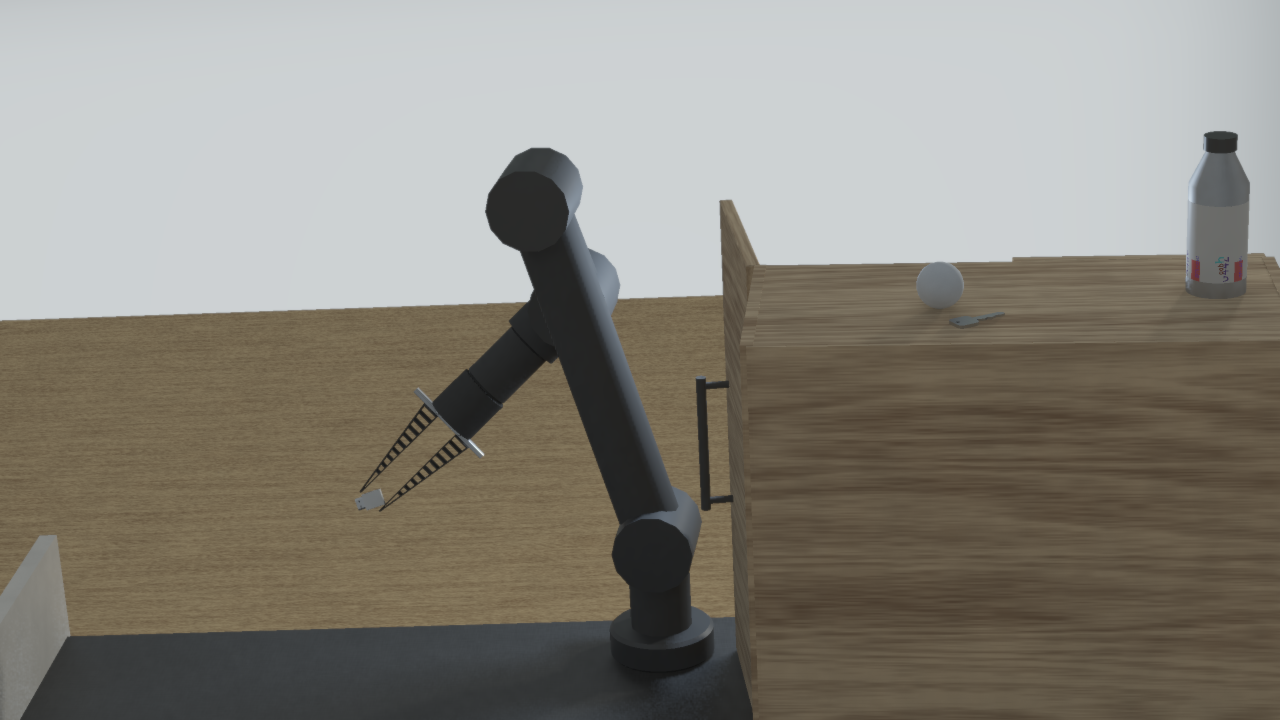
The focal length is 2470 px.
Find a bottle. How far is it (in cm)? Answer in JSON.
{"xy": [1218, 221], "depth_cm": 220.7}
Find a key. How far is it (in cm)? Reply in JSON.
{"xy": [972, 321], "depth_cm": 219.5}
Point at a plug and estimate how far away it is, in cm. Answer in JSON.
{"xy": [370, 500], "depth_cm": 278.0}
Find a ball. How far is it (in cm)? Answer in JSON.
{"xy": [940, 285], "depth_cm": 221.7}
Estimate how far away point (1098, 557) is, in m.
2.20
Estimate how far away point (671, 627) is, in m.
2.75
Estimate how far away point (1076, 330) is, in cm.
216.9
